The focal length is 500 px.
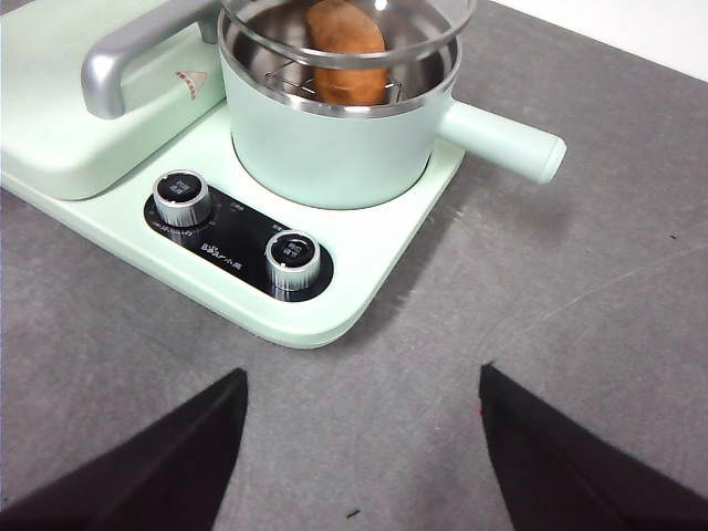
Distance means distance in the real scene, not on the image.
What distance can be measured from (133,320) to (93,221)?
0.231 ft

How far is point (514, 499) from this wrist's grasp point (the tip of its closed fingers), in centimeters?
4.1

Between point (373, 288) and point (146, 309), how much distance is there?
159mm

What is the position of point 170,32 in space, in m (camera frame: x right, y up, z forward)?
(-0.126, 0.152, 0.330)

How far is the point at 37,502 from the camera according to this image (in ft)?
0.226

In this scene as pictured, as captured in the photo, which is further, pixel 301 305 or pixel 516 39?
pixel 516 39

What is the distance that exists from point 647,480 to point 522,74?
567 millimetres

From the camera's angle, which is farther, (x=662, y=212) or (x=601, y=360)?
(x=662, y=212)

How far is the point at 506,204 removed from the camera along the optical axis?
446 mm

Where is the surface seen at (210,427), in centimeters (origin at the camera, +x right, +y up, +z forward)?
(-2.9, -3.2, 9.7)

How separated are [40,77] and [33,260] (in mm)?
126

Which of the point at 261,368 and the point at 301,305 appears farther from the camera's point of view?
the point at 261,368

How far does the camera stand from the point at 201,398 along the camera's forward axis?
4.04 inches

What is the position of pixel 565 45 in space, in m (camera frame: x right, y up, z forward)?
(0.248, 0.266, 0.612)

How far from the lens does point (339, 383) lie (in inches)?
13.07

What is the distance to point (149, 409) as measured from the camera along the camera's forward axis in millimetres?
308

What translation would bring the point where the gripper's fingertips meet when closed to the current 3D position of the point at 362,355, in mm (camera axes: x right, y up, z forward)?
(-1, -34, 222)

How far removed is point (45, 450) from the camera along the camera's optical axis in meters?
0.287

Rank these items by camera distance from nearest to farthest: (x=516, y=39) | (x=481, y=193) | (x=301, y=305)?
(x=301, y=305) < (x=481, y=193) < (x=516, y=39)

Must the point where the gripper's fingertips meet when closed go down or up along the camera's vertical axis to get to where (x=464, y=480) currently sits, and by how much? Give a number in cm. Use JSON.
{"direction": "down", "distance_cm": 10.3}

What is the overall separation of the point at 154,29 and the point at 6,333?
0.218 meters

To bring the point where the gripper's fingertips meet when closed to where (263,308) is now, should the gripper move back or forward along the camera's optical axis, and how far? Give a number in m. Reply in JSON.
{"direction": "forward", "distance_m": 0.172}

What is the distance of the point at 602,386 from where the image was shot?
35.3 cm

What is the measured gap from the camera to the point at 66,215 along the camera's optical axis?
0.325m

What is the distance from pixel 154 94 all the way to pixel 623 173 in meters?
0.422

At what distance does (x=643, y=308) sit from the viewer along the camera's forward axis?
1.301 feet

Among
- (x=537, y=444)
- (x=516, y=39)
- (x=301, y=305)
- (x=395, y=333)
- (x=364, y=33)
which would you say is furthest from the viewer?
(x=516, y=39)
